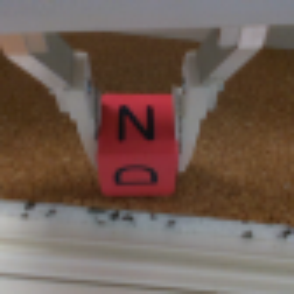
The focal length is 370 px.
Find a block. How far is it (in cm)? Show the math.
Location: (138, 152)
Opposite edges: (99, 145), (176, 145)
Size in pixels = 176 - 99 = 77 px
Physical size ≈ 3.5 cm
Depth = focal length * physical size / size in pixels = 370 * 3.5 / 77 = 16.8 cm
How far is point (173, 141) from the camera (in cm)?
16.6
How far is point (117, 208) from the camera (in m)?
0.160
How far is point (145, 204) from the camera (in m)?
0.160
